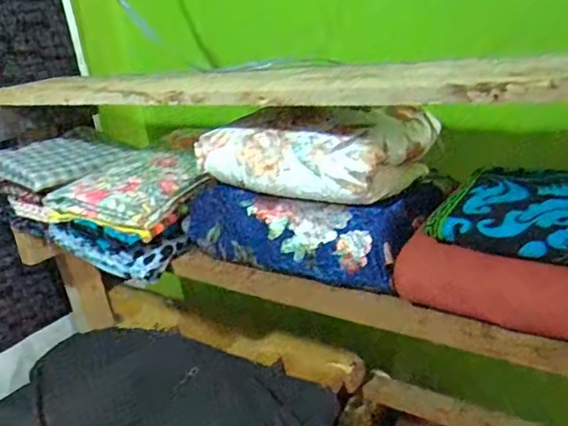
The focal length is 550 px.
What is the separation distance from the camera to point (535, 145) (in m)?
0.841

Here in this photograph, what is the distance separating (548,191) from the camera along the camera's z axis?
0.517 m

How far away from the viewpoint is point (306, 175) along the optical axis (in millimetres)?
581

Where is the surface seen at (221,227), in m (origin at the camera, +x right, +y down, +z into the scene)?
(-0.075, 0.017, 0.656)

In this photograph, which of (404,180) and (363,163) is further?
(404,180)

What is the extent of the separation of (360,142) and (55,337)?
77.9cm

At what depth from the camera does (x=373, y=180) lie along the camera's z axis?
560mm

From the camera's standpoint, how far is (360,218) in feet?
1.894

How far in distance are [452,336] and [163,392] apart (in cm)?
46.6

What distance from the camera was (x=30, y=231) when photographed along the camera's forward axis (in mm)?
867

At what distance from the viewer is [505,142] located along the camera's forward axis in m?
0.912

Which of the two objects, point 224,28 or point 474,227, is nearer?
point 474,227

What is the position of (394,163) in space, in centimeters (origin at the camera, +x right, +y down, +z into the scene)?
(12.0, -5.4, 59.6)

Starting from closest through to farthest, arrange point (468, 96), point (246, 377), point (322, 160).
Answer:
1. point (468, 96)
2. point (322, 160)
3. point (246, 377)

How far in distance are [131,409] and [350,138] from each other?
50.6 centimetres

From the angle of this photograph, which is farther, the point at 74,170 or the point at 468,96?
the point at 74,170

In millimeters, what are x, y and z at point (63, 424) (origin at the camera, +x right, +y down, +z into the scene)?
(-306, 294, 764)

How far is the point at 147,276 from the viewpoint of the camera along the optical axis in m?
0.693

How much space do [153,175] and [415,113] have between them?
0.356 m

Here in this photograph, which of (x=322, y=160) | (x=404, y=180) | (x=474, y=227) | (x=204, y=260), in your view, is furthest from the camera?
(x=204, y=260)

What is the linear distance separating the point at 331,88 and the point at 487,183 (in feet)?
0.626

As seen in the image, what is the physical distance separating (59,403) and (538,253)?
68.1 centimetres

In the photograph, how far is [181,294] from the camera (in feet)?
3.339
